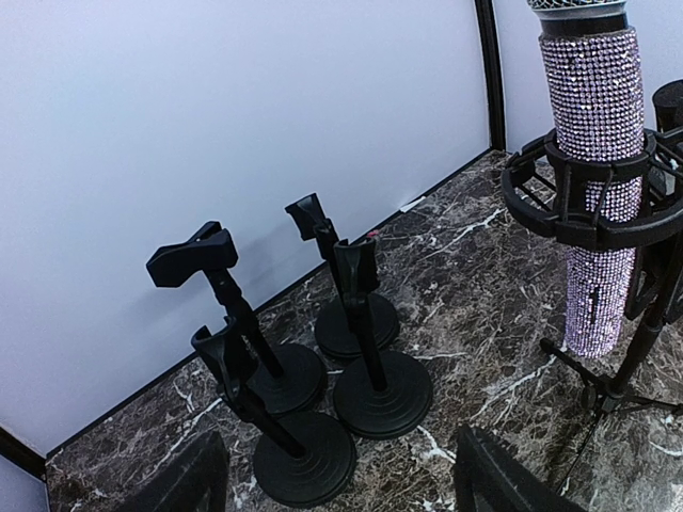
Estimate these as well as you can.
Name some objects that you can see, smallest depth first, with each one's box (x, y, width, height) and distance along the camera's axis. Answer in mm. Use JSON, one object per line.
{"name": "sparkly rhinestone microphone", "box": [528, 0, 116, 357], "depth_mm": 96}
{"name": "black tripod stand", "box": [540, 234, 143, 255], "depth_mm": 271}
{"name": "black microphone stand", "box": [191, 317, 165, 191], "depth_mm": 333}
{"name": "black microphone stand", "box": [333, 239, 100, 200], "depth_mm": 373}
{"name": "black microphone stand", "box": [146, 221, 182, 196], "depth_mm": 422}
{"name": "black microphone stand", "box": [285, 193, 115, 170], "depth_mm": 460}

